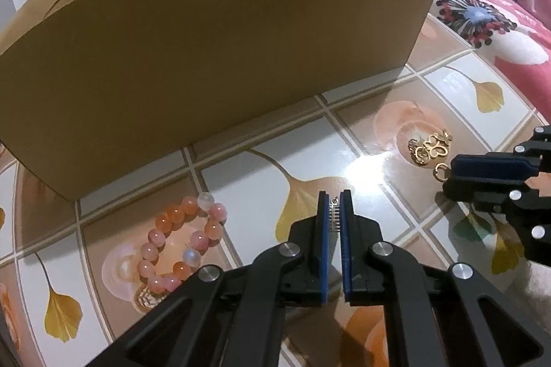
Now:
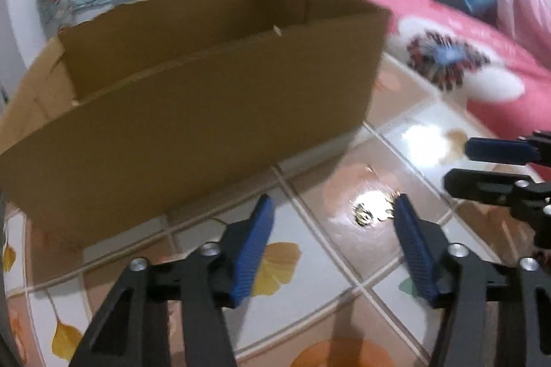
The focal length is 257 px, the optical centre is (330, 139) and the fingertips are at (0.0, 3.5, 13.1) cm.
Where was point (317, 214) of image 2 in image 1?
[368, 147]
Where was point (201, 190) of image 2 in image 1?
[235, 116]
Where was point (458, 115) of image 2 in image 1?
[491, 70]
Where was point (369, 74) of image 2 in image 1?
[423, 6]
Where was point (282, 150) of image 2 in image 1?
[327, 80]
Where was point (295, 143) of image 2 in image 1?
[343, 71]
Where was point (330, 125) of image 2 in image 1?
[378, 57]
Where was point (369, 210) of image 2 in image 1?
[421, 147]
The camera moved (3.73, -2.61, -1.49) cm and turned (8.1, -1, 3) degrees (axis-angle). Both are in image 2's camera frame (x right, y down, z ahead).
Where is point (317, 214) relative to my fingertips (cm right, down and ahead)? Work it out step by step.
In image 1: (368, 147)
Lens distortion: small
Corrected for the turn = (368, 147) rotated by (-8.1, 1, -3) degrees = (375, 182)
Shift in x = 375 - 317 = 58 px
Pixels from centre = 375 - 330 = 45 px
Depth = (focal length * move right - pixels from centre * move ahead) / shift = (257 * 3.73 - 45 * (-1.49)) / 58 = (958.61 - (-67.05)) / 58 = 1025.66 / 58 = 17.7 cm
Right of the camera ≈ -1.0 cm
Down from the camera ≈ 5.4 cm
Offset = (right, down, depth) - fingertips = (-1.0, 5.4, 17.7) - (0.0, 3.5, 13.1) = (-1.0, 1.9, 4.6) cm
Between the fingers? no
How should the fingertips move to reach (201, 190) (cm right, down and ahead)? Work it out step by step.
In image 1: (235, 116)
Lens distortion: too large to triangulate
Depth by eye ≈ 16.5 cm
Right of the camera ≈ -9.3 cm
Down from the camera ≈ 3.7 cm
Offset = (right, down, depth) - fingertips = (-9.3, 3.7, 16.5) - (0.0, 3.5, 13.1) = (-9.3, 0.2, 3.4) cm
Between the fingers? no
